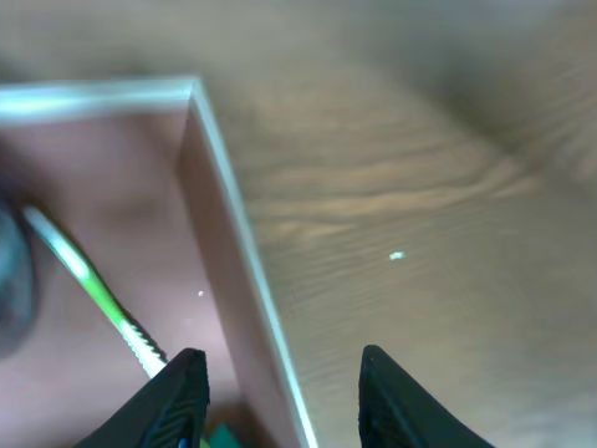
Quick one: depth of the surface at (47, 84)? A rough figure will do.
24cm.
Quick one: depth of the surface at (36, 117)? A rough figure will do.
16cm.
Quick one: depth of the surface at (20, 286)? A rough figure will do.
18cm.
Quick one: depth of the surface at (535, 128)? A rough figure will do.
40cm.
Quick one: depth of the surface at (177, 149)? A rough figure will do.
22cm.
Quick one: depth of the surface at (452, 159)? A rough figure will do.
35cm.
